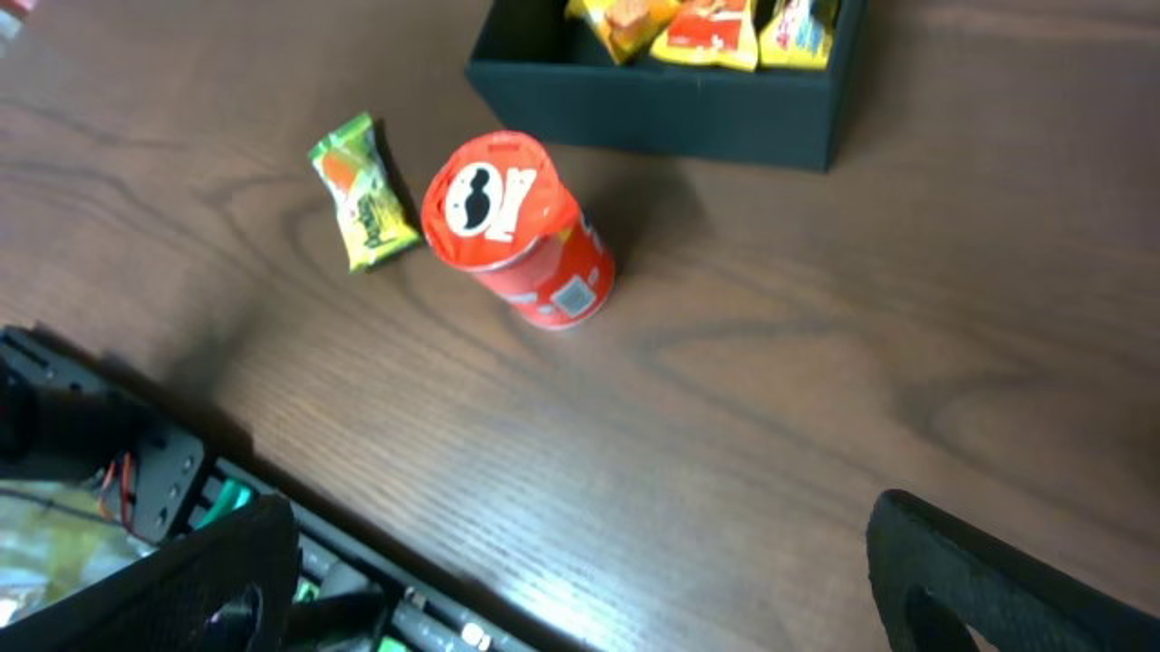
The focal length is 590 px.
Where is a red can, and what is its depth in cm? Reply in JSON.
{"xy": [510, 232], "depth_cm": 26.7}
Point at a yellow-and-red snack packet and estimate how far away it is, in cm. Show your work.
Pixel: (711, 35)
Opposite edges: (662, 35), (754, 35)
Apparent span = 754 - 662 = 92 px
Real span ≈ 5.5 cm
Depth = focal length * real span / apparent span = 590 * 5.5 / 92 = 35.3 cm
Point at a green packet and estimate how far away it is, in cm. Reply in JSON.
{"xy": [381, 234], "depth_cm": 39.9}
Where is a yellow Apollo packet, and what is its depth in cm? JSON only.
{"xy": [800, 33], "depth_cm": 32.4}
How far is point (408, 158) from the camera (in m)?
0.435
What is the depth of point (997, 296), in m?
0.281
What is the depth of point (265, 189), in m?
0.478
